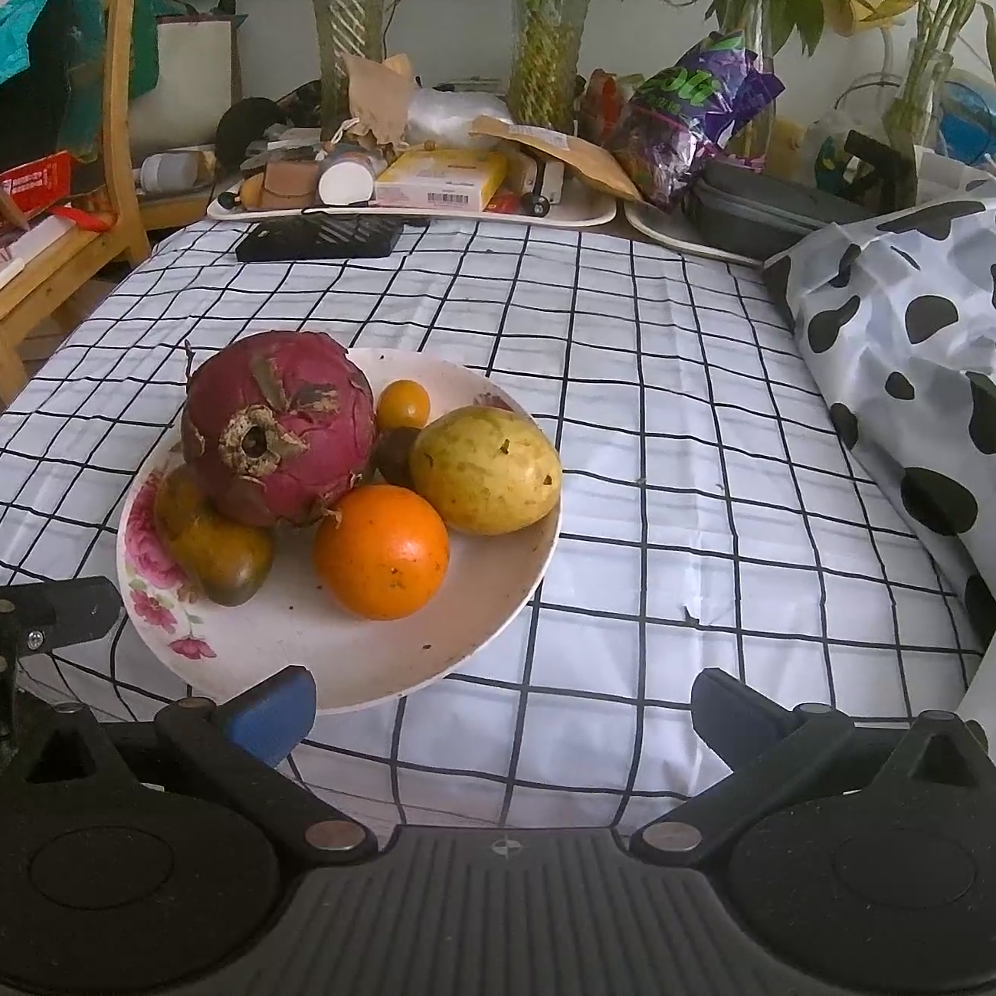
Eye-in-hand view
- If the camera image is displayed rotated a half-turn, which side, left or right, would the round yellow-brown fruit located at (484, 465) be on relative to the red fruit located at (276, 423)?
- Left.
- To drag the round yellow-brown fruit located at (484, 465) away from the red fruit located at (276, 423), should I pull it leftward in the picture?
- No.
